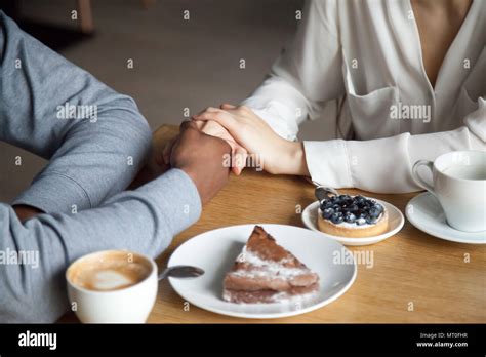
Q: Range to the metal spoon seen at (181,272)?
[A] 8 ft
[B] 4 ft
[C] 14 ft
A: B
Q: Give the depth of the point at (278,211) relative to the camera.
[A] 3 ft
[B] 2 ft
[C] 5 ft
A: C
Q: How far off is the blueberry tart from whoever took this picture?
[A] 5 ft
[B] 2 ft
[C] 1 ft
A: A
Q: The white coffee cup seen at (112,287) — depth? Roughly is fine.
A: 4 ft
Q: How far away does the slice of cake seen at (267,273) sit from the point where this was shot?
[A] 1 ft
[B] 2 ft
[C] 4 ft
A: C
